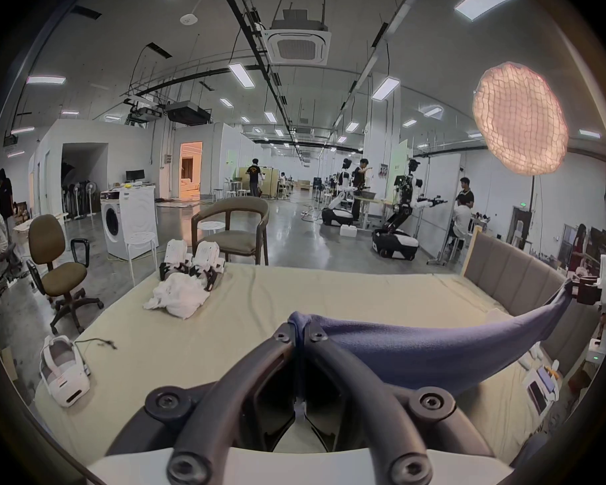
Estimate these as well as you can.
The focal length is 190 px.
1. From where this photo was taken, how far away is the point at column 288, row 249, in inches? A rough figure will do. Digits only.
107
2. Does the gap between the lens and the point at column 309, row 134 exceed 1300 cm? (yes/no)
No
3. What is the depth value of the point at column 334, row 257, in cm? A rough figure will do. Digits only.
256
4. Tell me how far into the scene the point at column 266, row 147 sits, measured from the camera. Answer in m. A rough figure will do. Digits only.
6.88
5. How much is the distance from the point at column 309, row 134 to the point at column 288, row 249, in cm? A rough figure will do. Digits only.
631
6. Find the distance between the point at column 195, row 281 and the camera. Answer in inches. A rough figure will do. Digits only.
28
